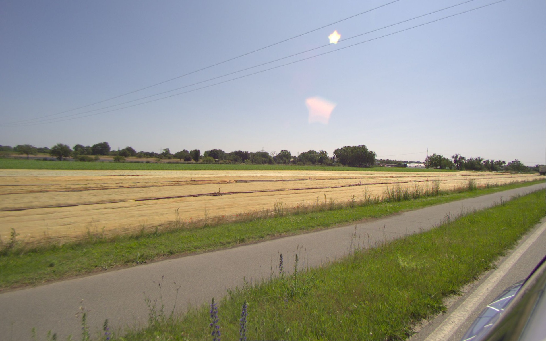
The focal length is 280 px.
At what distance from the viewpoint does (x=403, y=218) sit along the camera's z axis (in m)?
10.8

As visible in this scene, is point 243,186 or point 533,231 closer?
point 533,231

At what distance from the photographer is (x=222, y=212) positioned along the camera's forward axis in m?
11.0

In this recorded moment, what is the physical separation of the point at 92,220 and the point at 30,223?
188 centimetres

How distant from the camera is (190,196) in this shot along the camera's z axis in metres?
18.6

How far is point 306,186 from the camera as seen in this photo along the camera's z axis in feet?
87.7

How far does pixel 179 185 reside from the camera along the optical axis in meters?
26.0

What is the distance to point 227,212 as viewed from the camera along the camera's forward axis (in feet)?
37.7

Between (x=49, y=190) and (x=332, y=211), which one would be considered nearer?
(x=332, y=211)

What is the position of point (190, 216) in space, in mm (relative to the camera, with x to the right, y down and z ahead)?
(-2862, 1708, 10267)

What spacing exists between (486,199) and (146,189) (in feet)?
80.0

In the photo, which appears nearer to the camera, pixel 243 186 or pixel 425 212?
pixel 425 212

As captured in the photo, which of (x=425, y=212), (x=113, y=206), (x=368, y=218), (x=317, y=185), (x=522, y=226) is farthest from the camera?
(x=317, y=185)

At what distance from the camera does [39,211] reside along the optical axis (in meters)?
12.3

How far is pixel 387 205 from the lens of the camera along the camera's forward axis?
43.3 feet

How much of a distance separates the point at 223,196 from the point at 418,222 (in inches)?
455

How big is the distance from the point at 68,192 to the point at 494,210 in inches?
986

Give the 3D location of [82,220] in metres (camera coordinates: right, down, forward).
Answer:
(-6.40, 1.73, 9.63)

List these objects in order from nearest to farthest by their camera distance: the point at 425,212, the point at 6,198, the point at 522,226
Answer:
the point at 522,226 < the point at 425,212 < the point at 6,198

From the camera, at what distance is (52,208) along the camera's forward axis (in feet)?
43.4

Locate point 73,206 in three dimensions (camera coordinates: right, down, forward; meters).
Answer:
(-9.50, 1.84, 13.71)

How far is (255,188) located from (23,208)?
49.5ft

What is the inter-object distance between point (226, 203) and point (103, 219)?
5.44m
